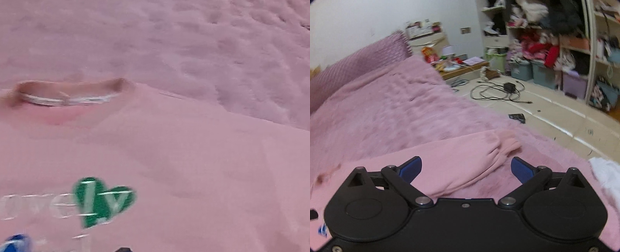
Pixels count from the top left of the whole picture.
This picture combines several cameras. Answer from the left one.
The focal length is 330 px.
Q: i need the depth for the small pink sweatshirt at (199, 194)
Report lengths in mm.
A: 328 millimeters
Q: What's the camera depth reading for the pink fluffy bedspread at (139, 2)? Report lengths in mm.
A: 755 millimeters
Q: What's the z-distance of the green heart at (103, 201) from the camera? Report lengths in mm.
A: 332 millimeters
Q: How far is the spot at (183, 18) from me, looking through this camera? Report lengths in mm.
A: 679 millimeters
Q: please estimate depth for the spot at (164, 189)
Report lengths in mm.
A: 337 millimeters
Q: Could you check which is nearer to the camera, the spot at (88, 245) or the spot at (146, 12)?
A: the spot at (88, 245)
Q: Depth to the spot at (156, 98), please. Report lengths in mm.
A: 447 millimeters
